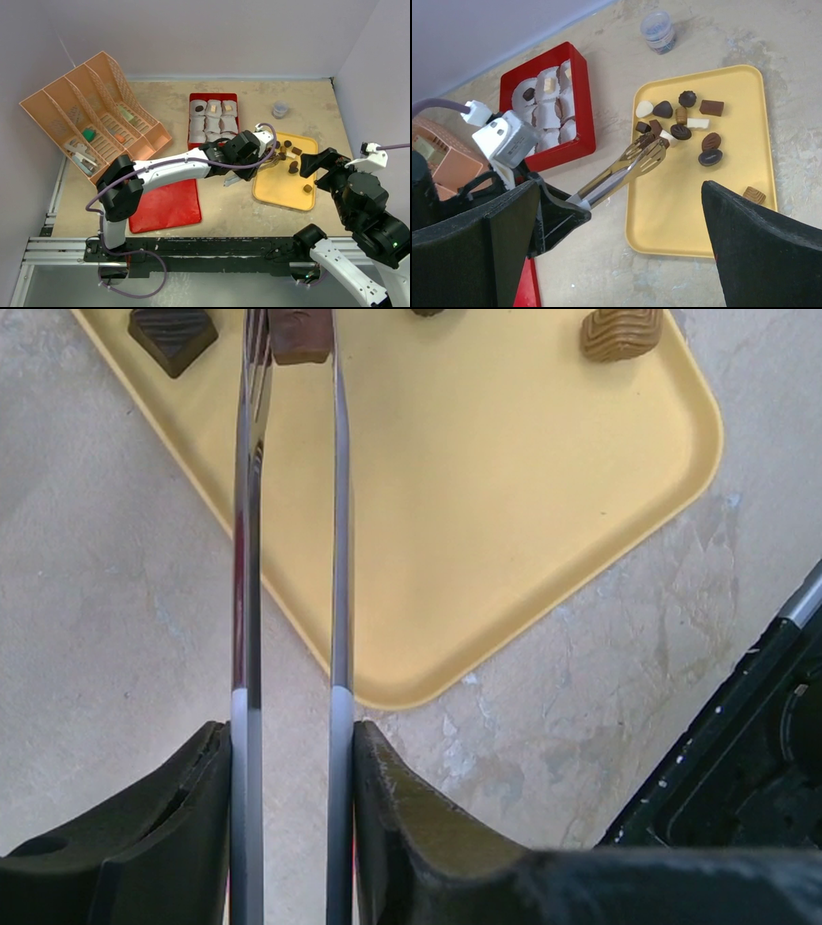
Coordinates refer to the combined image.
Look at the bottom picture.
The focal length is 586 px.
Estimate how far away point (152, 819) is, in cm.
8.3
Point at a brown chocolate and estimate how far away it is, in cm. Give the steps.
Location: (297, 331)
Opposite edges: (269, 334), (331, 332)
Size in the image = sqrt((331 - 269)**2 + (334 - 332)**2) = 62 px
True size ~ 1.9 cm
Depth = focal length * true size / size in the image = 586 * 1.9 / 62 = 18.0 cm
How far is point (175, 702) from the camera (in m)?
0.251
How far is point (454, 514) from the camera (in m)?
0.264
